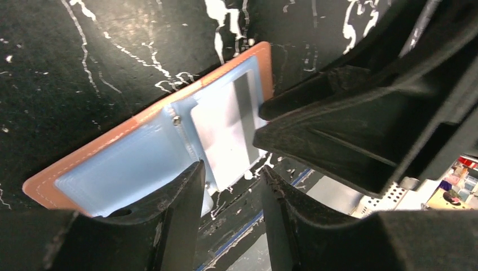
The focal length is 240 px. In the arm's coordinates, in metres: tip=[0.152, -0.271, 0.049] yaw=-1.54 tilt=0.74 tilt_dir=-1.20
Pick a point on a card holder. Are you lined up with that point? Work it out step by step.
Card holder: at (125, 165)
Where the gripper would land if lowered straight down: (202, 143)
Error right in the picture: about -0.050 m
Error up in the picture: about 0.010 m (measured parallel to the ground, though from here the point appears below the landing spot)
Picture right, in the arm's axes = (cos(yaw), sin(yaw)) = (cos(-1.54), sin(-1.54)) = (0.031, -1.000)
Picture up, in the arm's axes = (-sin(yaw), cos(yaw)) = (1.000, 0.031)
Move = error right * picture right + error up * picture up = -0.050 * (0.031, -1.000) + 0.010 * (1.000, 0.031) = (0.008, 0.050) m
Target = tip + move = (0.152, -0.271) + (0.008, 0.050) = (0.160, -0.221) m
Length of the move = sqrt(0.008^2 + 0.050^2) = 0.051 m
Lined up (within 0.02 m)? 0.051 >= 0.02, so no
